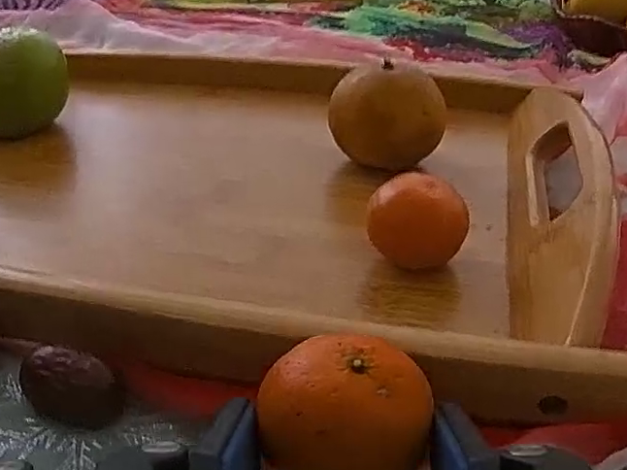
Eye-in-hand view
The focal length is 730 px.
Is the small orange near <415, 214> narrow enough to fit in a gripper that opens to 2.5 inches? (Y/N)
Y.

Would the small orange near <415, 214> need to be nudged right or left to be horizontally centred in the image?
left

